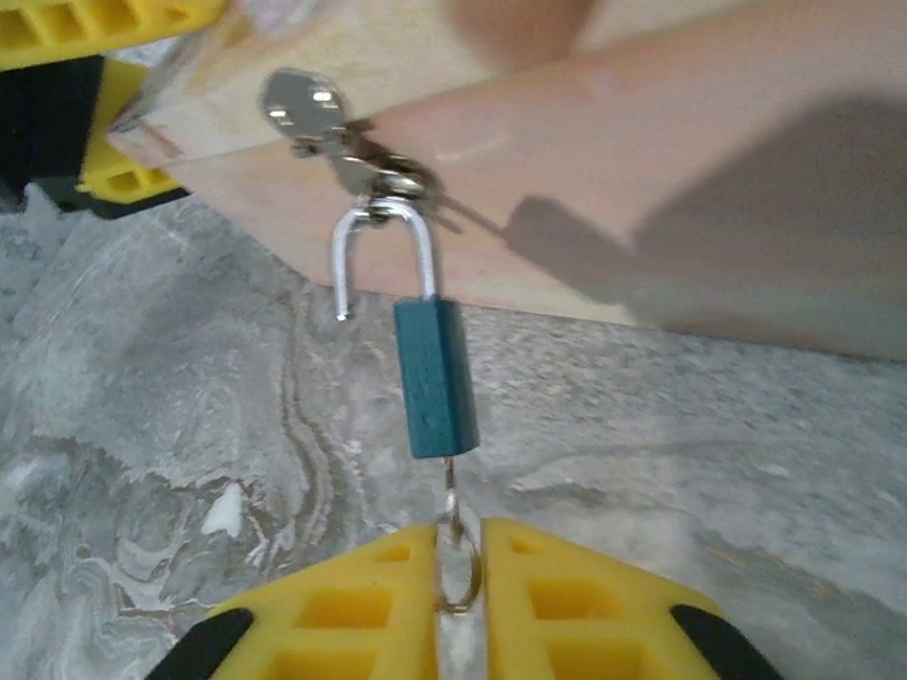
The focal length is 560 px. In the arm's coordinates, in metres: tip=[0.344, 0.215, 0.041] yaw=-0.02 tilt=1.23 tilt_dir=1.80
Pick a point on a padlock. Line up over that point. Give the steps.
Padlock: pixel (431, 376)
Going straight down, the gripper lands at: (529, 581)
Gap right in the image ≈ 0.015 m (measured in the arm's xy plane; from this camera angle, the point appears left of the landing spot)
Gap up in the image ≈ 0.013 m
Image right, in the arm's axes = (cos(yaw), sin(yaw)) = (cos(-0.02), sin(-0.02)) = (1.000, -0.020)
Image up, in the arm's axes = (-sin(yaw), cos(yaw)) = (0.020, 1.000)
Move = gap right × image right + gap up × image up = 0.015 × (1.000, -0.020) + 0.013 × (0.020, 1.000) = (0.015, 0.013) m
Target = tip + move = (0.344, 0.215) + (0.015, 0.013) = (0.359, 0.228) m
Distance to move = √(0.015² + 0.013²) = 0.01985 m
Lined up before the move (within 0.02 m)? 0.01985 < 0.02, so yes
